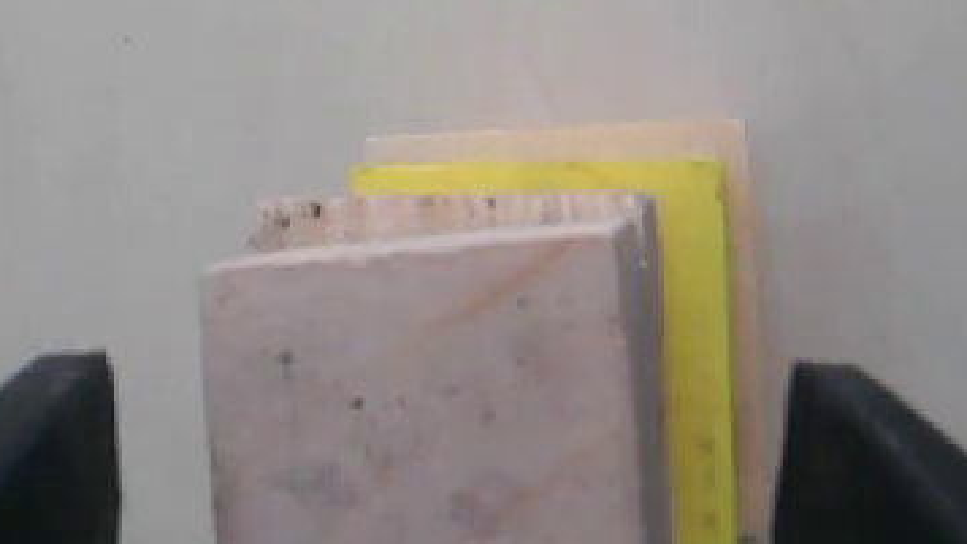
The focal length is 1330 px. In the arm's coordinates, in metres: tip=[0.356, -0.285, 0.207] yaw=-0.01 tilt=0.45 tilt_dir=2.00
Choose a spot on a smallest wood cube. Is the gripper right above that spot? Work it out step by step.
Smallest wood cube: at (442, 493)
Going straight down, the gripper lands at: (469, 452)
Gap right in the image ≈ -0.002 m
Gap up in the image ≈ -0.004 m
Image right, in the arm's axes = (cos(yaw), sin(yaw)) = (cos(-0.01), sin(-0.01)) = (1.000, -0.010)
Image up, in the arm's axes = (-sin(yaw), cos(yaw)) = (0.010, 1.000)
Move = gap right * image right + gap up * image up = -0.002 * (1.000, -0.010) + (-0.004) * (0.010, 1.000) = (-0.002, -0.004) m
Target = tip + move = (0.356, -0.285) + (-0.002, -0.004) = (0.354, -0.289) m
Distance to move = sqrt((-0.002)^2 + (-0.004)^2) = 0.004 m
Lined up (within 0.02 m)? 0.004 < 0.02, so yes
